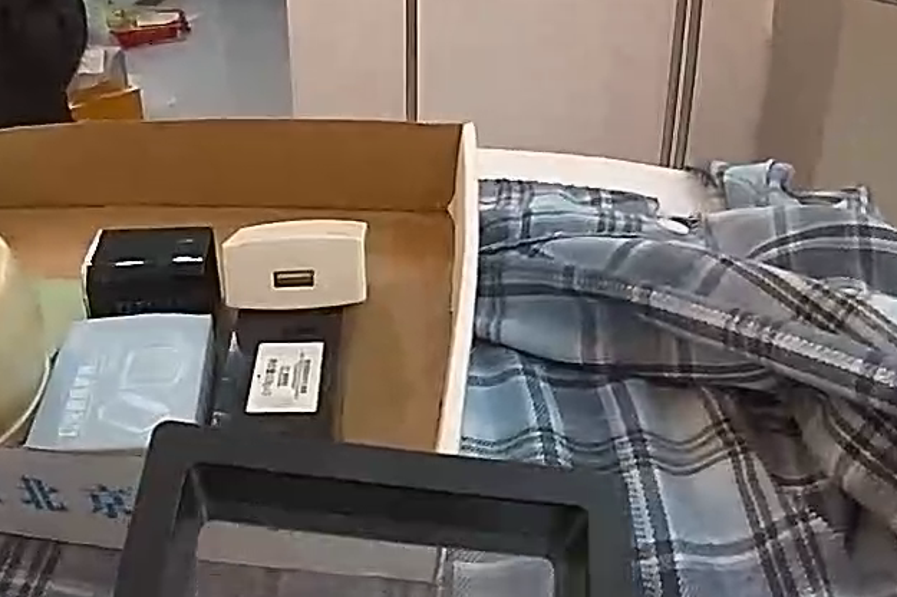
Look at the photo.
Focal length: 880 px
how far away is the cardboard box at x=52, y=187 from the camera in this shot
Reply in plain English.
Seen from the camera, the cardboard box at x=52, y=187 lies at a depth of 14.2 in.
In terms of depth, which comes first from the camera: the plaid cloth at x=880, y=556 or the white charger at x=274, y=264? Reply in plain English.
Between the plaid cloth at x=880, y=556 and the white charger at x=274, y=264, the one closer to the camera is the plaid cloth.
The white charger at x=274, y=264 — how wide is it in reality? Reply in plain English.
The real width of the white charger at x=274, y=264 is roughly 1.1 in.
